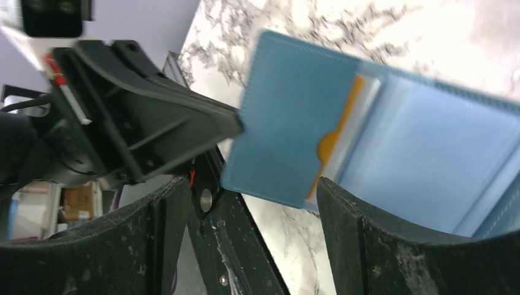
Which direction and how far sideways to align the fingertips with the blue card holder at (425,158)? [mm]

right 92 millimetres

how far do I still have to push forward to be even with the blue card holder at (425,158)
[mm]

approximately 5 millimetres

